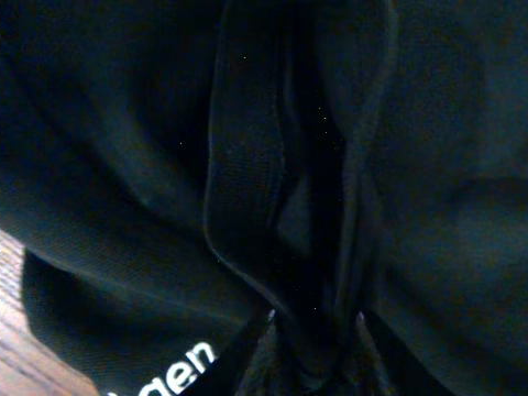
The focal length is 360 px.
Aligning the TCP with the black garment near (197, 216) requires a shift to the left.
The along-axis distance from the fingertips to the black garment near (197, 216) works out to 5.0 cm.
